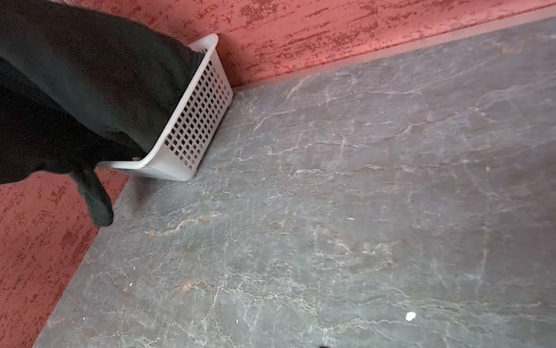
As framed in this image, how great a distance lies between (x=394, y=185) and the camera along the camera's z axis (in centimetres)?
32.1

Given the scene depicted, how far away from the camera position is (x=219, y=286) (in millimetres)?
367

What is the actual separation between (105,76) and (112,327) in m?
0.368

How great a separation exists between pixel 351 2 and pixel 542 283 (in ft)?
1.112

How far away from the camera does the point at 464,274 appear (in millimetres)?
252

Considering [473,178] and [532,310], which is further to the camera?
[473,178]

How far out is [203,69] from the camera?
489mm

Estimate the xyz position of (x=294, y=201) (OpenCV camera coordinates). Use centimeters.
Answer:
(1.7, 3.3, 37.7)

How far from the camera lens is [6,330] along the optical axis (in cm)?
54.7

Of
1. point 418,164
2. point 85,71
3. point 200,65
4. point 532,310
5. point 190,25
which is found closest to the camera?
point 532,310

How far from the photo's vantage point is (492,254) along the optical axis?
0.251 meters

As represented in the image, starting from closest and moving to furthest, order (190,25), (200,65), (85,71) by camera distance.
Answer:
(85,71) < (200,65) < (190,25)

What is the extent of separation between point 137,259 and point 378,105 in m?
0.436

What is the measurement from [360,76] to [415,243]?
0.229m

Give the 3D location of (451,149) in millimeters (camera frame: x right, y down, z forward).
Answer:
(152, -19, 312)

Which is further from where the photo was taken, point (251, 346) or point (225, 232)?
point (225, 232)

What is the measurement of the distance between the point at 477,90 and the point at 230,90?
38.2 cm

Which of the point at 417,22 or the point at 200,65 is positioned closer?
the point at 417,22

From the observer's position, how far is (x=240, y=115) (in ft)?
1.820

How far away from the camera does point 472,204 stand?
0.277m

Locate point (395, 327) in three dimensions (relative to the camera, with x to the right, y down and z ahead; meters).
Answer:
(0.089, 0.113, 0.253)

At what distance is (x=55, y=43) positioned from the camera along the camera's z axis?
35.5 centimetres

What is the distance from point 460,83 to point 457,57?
34mm
